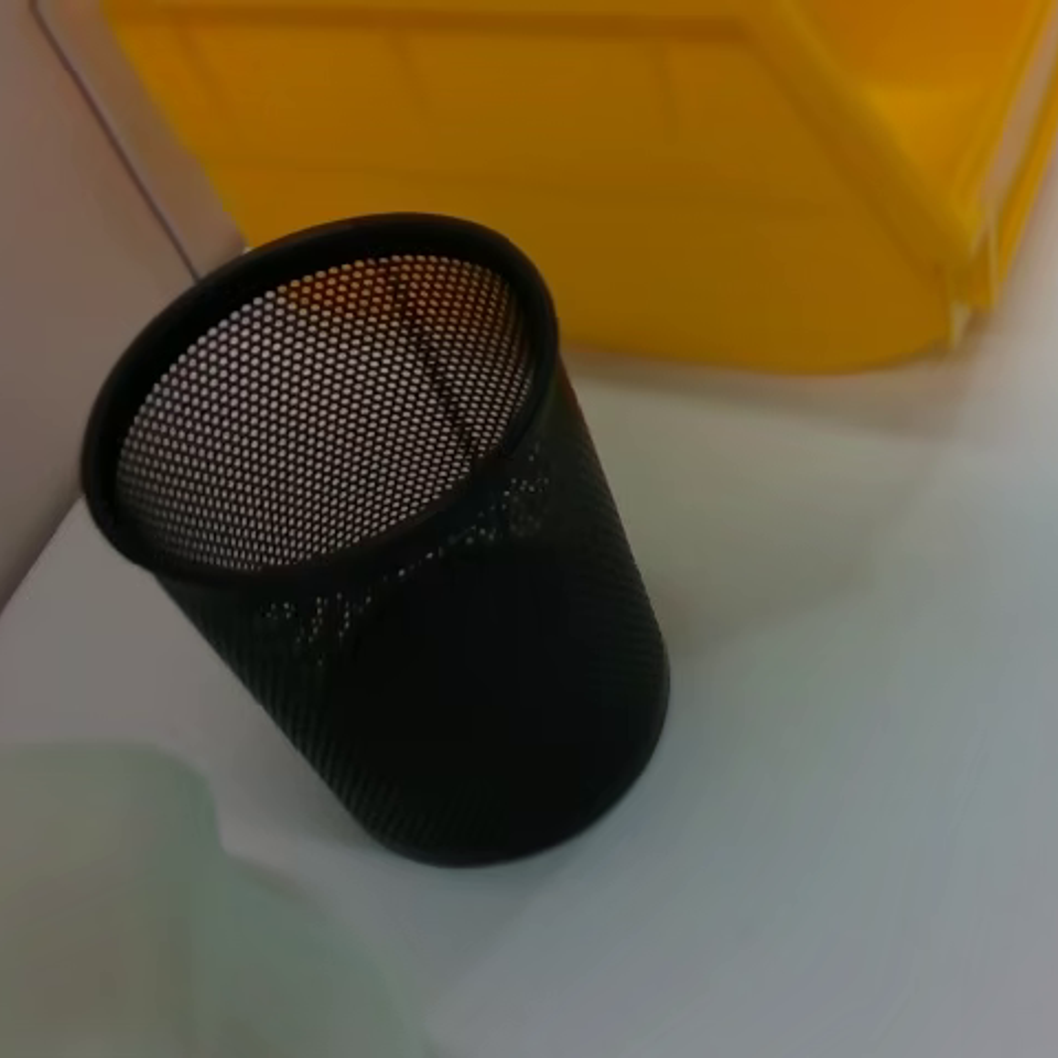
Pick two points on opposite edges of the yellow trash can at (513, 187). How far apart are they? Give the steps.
True size ≈ 20.7 cm
Endpoints: (214, 187), (1039, 187)
Size in pixels = 1039 - 214 = 825 px
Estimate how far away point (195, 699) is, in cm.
32.2
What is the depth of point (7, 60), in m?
0.34
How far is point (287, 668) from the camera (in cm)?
21.7
